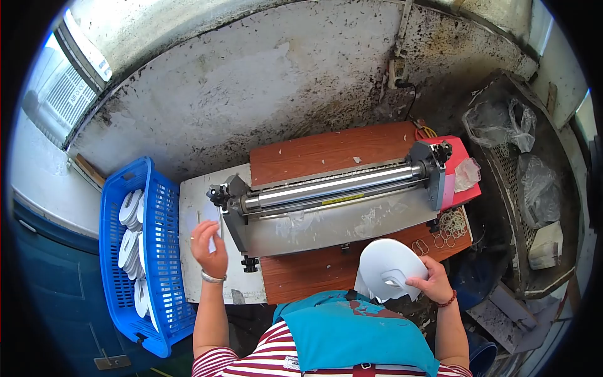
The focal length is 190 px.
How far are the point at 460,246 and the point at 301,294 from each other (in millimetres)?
628

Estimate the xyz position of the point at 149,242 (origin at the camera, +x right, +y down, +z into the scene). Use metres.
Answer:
(-0.550, 0.200, 0.479)

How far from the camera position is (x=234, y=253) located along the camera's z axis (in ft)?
2.075

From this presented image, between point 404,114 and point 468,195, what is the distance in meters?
0.614

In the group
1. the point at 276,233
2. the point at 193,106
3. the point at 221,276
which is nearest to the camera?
the point at 221,276

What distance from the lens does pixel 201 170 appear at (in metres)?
0.986

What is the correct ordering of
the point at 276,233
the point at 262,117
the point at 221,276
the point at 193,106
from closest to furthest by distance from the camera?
the point at 221,276 < the point at 276,233 < the point at 193,106 < the point at 262,117

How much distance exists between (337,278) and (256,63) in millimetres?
741

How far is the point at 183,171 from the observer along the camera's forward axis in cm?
94.7

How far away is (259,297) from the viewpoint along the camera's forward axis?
1.887 ft

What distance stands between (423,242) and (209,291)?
66.8 cm

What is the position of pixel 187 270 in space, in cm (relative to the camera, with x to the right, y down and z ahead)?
(-49.6, 35.4, 62.6)

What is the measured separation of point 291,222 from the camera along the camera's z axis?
1.518ft

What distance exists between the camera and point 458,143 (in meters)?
0.486

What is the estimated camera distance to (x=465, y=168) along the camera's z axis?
1.315 ft

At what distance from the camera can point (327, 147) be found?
0.752m

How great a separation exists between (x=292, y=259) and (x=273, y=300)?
0.542 feet

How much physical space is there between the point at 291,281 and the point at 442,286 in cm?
47.1

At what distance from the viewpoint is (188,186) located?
29.85 inches

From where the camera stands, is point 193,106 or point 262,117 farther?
point 262,117

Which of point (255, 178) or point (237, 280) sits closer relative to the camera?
point (237, 280)

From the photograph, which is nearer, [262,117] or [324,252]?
[324,252]

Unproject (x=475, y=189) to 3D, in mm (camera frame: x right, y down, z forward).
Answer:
(525, 17, 435)
